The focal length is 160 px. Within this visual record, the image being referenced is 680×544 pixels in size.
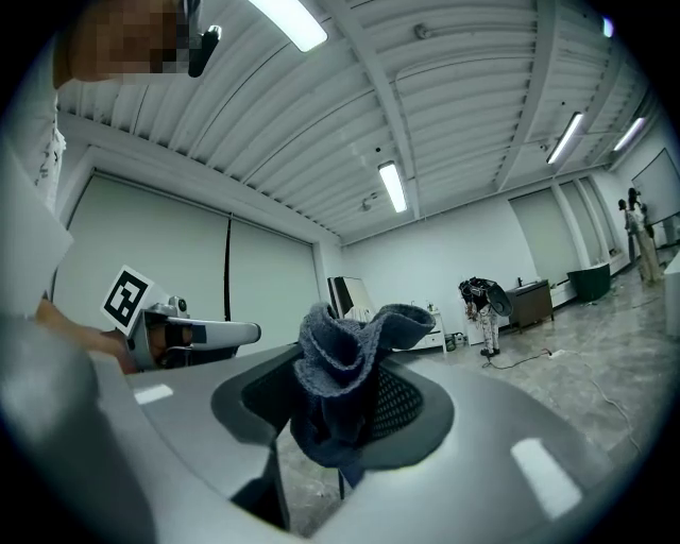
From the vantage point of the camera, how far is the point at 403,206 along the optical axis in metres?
2.383

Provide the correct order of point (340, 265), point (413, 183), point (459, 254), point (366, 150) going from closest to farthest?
point (366, 150) → point (413, 183) → point (459, 254) → point (340, 265)

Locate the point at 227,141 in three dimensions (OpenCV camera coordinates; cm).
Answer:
(-113.3, -130.8, 118.8)

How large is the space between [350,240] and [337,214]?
3.524 ft

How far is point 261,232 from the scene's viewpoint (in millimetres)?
2313

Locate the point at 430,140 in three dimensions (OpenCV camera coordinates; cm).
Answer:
(117.5, -163.7, 154.9)

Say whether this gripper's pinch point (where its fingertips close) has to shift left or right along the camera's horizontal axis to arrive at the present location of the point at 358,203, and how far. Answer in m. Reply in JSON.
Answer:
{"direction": "right", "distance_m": 0.372}

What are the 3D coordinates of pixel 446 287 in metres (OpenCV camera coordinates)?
(2.232, 0.376, 2.934)

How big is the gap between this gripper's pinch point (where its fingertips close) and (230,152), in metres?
2.154

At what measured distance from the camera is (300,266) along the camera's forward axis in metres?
2.912

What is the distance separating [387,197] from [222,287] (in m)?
2.924

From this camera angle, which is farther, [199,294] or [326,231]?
[326,231]

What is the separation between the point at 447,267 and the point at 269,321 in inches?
135.93

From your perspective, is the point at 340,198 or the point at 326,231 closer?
the point at 340,198

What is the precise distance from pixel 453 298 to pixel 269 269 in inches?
136.04

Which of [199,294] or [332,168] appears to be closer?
[199,294]

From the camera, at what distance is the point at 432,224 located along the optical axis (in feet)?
10.571

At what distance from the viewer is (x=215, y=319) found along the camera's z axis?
1.485m

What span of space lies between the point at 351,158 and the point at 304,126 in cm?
72.3

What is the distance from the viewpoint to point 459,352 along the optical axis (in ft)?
7.269

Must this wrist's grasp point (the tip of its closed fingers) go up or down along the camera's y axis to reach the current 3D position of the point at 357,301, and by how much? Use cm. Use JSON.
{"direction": "down", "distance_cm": 58.5}

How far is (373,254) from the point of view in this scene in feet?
12.614

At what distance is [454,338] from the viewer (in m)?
2.524

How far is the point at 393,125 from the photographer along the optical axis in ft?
3.949

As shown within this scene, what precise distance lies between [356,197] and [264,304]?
2.240 meters

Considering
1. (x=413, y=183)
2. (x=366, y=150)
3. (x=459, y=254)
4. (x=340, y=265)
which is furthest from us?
(x=340, y=265)

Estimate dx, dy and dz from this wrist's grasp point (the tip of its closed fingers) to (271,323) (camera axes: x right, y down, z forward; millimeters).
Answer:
(-927, 705, 1974)
